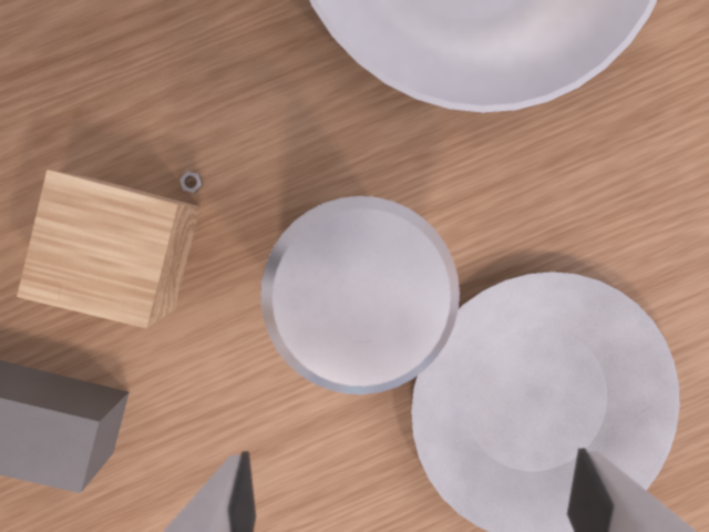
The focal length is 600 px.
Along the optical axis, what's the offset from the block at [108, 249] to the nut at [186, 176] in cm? Around 4.8 cm.
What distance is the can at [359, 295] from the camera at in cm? Around 19.6 cm.
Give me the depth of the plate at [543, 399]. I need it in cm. Around 32.7 cm.
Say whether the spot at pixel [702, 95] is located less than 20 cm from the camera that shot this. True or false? False.
